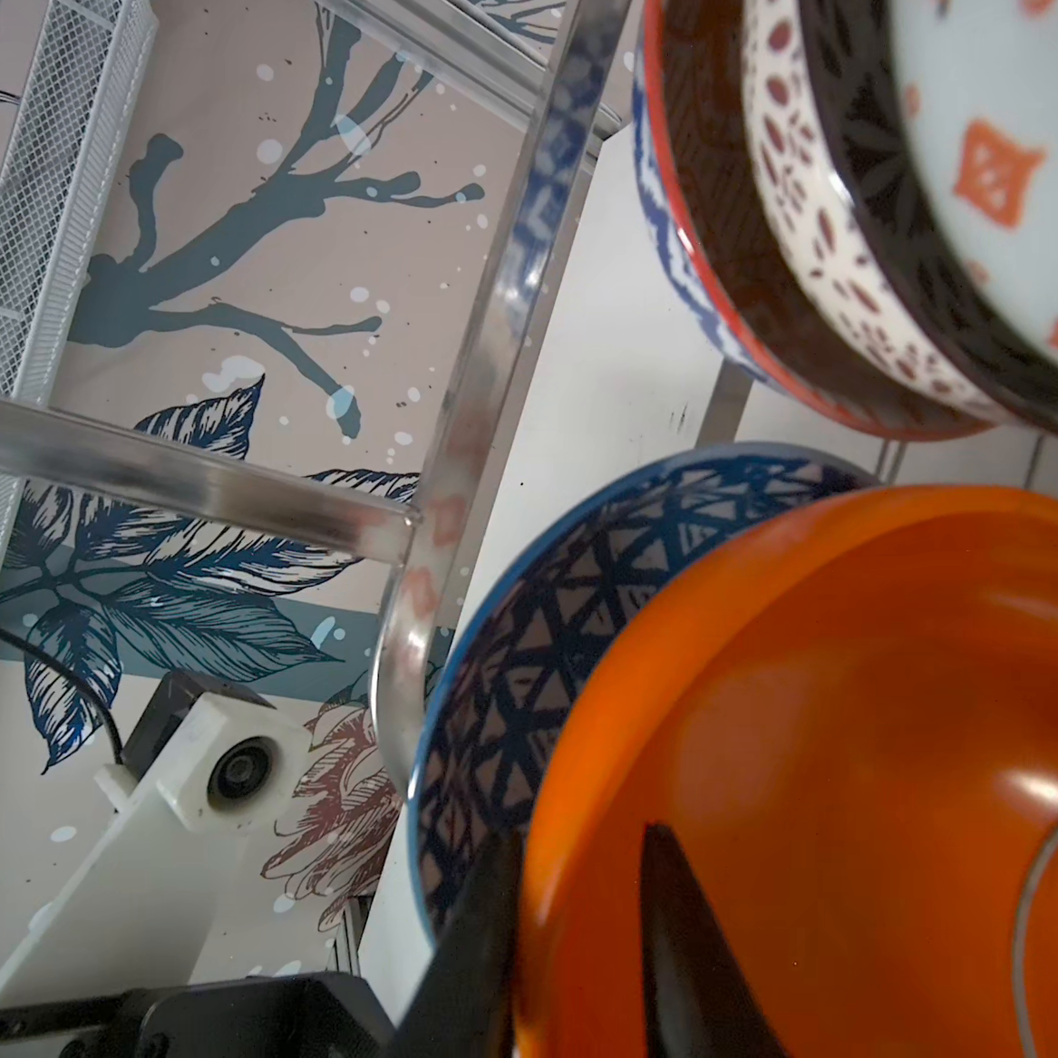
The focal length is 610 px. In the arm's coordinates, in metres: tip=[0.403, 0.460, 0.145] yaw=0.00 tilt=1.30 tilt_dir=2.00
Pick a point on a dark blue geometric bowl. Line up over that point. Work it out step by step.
Dark blue geometric bowl: at (491, 682)
Going straight down, the gripper lands at: (729, 867)
Gap right in the image ≈ -0.001 m
Gap up in the image ≈ 0.023 m
Image right, in the arm's axes = (cos(yaw), sin(yaw)) = (cos(0.00), sin(0.00)) = (1.000, 0.000)
Image up, in the arm's axes = (-sin(yaw), cos(yaw)) = (0.000, 1.000)
Move = gap right · image right + gap up · image up = -0.001 · (1.000, 0.000) + 0.023 · (0.000, 1.000) = (-0.001, 0.023) m
Goal = tip + move = (0.403, 0.460) + (-0.001, 0.023) = (0.402, 0.483) m
Length of the move = √((-0.001)² + 0.023²) = 0.023 m
Lined up before the move (within 0.02 m)? 0.023 ≥ 0.02, so no
